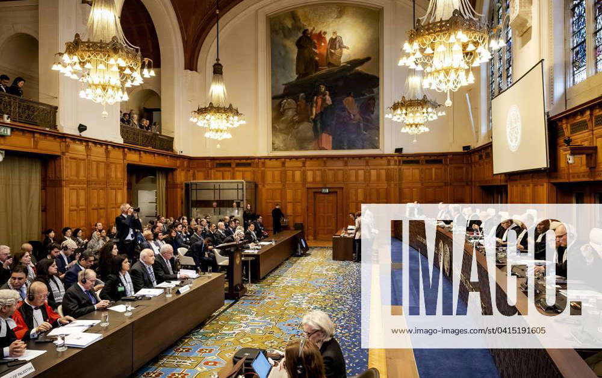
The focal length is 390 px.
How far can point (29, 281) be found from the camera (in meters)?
6.04

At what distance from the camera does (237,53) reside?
17.6 m

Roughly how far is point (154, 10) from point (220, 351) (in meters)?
14.3

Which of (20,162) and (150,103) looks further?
(150,103)

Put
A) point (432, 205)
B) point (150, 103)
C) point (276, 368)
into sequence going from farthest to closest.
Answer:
point (150, 103)
point (432, 205)
point (276, 368)

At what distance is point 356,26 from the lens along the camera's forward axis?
16938mm

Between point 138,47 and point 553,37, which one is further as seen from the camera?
point 553,37

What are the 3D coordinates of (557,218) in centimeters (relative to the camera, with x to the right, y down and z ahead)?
(550, 63, 833)

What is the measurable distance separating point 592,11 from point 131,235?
1083cm

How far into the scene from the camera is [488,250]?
246 inches

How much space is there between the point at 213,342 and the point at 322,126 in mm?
12750

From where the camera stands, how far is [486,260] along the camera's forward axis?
554cm

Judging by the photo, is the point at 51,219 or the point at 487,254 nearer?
the point at 487,254

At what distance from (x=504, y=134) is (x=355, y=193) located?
7.44m

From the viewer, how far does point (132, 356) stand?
4.25 m

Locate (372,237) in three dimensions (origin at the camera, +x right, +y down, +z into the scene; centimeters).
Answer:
(226, 153, 1220)

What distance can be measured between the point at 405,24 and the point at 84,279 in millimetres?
15943

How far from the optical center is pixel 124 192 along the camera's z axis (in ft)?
40.9

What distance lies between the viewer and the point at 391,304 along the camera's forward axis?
6.15m

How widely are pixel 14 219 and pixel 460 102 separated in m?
15.4

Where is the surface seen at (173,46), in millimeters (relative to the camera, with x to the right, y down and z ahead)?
(-5246, -5878, 16031)

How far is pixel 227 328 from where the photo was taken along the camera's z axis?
605 cm

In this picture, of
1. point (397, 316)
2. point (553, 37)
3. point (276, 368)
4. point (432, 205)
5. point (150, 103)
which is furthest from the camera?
point (150, 103)
